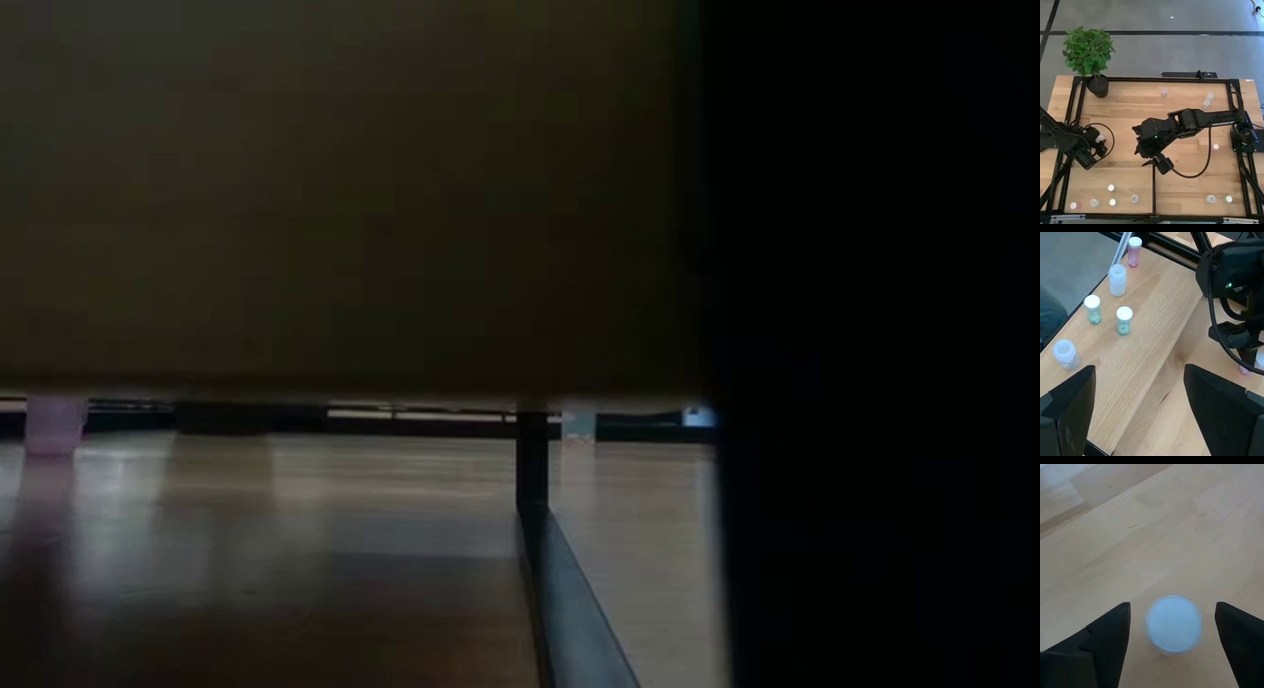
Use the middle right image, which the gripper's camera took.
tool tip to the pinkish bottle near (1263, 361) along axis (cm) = 23
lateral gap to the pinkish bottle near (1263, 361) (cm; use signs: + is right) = +23
